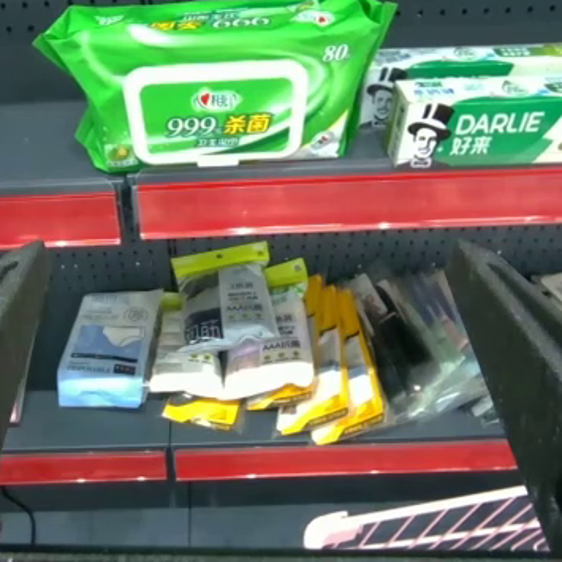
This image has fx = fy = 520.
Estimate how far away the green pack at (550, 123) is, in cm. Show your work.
True size ~ 6.0 cm
Opposite edges: (549, 80), (552, 162)
Apparent size = sqrt((552 - 549)**2 + (162 - 80)**2) = 82 px
Depth = focal length * true size / apparent size = 520 * 6.0 / 82 = 38.0 cm
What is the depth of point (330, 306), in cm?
85.7
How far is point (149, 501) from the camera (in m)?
0.99
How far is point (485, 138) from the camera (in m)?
0.38
